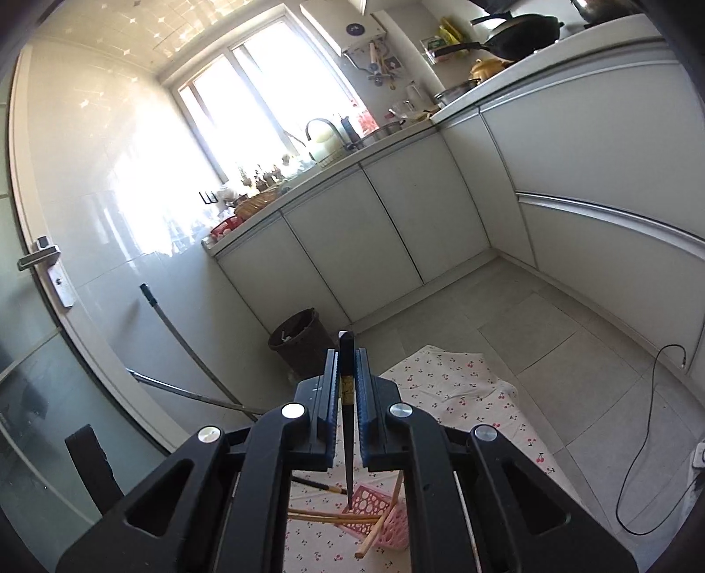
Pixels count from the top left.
is point <264, 308> closer than 30 inches to the camera
Return a boolean.
false
In terms of depth, which comes first from the camera: point <181, 108> or point <535, 285>?
In this photo, of point <181, 108> and point <535, 285>, the one closer to the camera is point <535, 285>.
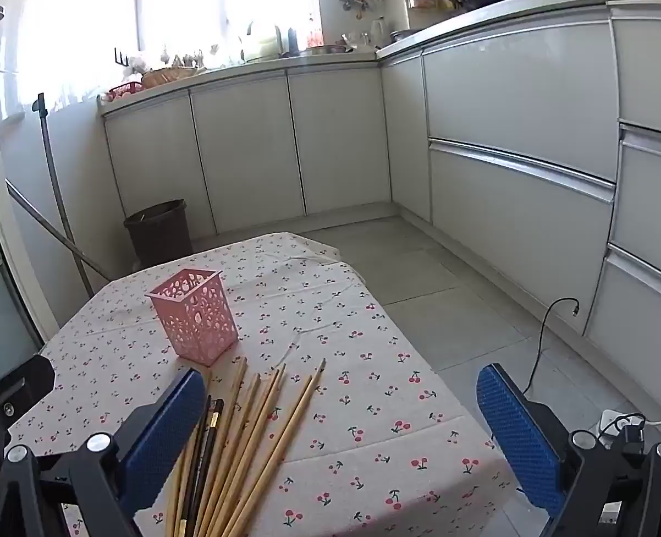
is point <243, 123> closer than 70 inches to the camera
Return a boolean.
true
In terms of depth, which comes first from the camera: point <399, 495> or point <173, 125>?
In this photo, of point <399, 495> and point <173, 125>, the one closer to the camera is point <399, 495>.
